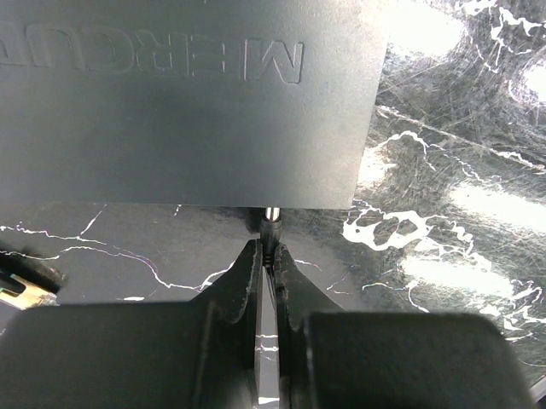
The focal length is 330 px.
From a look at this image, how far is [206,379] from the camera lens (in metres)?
0.043

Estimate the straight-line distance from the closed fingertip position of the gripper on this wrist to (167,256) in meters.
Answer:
0.052

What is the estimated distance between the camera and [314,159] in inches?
4.39

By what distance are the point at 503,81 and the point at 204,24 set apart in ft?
0.373

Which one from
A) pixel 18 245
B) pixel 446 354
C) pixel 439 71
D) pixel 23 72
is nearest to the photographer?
pixel 446 354

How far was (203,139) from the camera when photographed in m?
0.105

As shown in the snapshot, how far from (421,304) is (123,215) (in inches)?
6.59

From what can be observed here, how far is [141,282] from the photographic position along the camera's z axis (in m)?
0.169

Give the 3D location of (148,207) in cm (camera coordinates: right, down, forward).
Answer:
(-5.6, 0.0, 14.6)

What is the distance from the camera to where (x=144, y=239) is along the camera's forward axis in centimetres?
15.5

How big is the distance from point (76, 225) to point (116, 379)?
141 mm

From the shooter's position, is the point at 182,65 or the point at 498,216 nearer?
the point at 182,65

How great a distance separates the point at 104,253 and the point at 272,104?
0.112 metres

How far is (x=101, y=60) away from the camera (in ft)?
0.302

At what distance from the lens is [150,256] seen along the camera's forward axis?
0.161 m

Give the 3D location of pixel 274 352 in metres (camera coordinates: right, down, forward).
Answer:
(0.000, 0.091, 0.207)

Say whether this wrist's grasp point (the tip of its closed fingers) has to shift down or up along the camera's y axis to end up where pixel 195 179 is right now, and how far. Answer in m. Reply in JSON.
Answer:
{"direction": "up", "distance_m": 0.029}

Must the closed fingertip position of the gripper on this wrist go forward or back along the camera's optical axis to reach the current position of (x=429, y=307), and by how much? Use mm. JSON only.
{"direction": "forward", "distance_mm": 45}

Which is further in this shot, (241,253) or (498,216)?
(498,216)

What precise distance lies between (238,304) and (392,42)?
104 mm

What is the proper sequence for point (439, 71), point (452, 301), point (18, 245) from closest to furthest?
point (439, 71) → point (18, 245) → point (452, 301)

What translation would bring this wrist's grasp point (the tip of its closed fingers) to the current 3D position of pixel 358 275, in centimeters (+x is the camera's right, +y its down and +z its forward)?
(4.7, 1.7, 2.7)

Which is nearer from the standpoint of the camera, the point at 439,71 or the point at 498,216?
the point at 439,71

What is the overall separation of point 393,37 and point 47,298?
19.3cm

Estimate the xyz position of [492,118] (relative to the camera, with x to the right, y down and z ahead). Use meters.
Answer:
(0.089, -0.037, 0.135)

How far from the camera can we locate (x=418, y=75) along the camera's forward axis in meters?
0.124

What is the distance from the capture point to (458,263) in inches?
6.96
